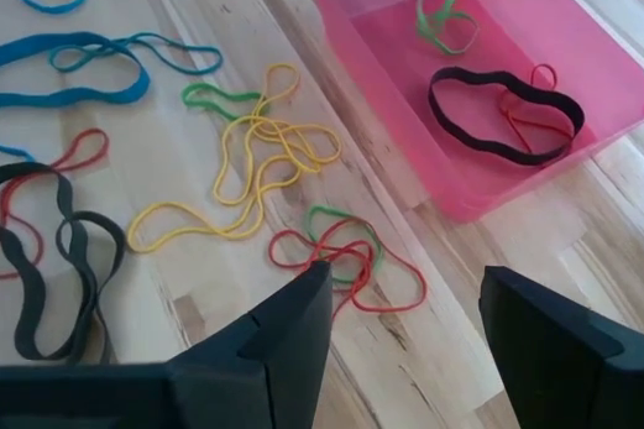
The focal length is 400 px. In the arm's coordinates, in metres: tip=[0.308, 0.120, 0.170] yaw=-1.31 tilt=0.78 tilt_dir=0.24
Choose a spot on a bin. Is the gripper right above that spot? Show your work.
Bin: pixel (613, 95)
Going straight down, the gripper lands at: (383, 342)
Error right in the image ≈ 0.198 m
Error up in the image ≈ 0.203 m
Image right, in the arm's axes = (cos(yaw), sin(yaw)) = (cos(-1.31), sin(-1.31)) = (0.258, -0.966)
Image up, in the arm's axes = (-sin(yaw), cos(yaw)) = (0.966, 0.258)
Move = error right × image right + error up × image up = 0.198 × (0.258, -0.966) + 0.203 × (0.966, 0.258) = (0.247, -0.139) m
Goal = tip + move = (0.308, 0.120) + (0.247, -0.139) = (0.555, -0.019) m
Distance to move = √(0.247² + (-0.139)²) = 0.283 m
Lined up (within 0.02 m)? 0.283 ≥ 0.02, so no
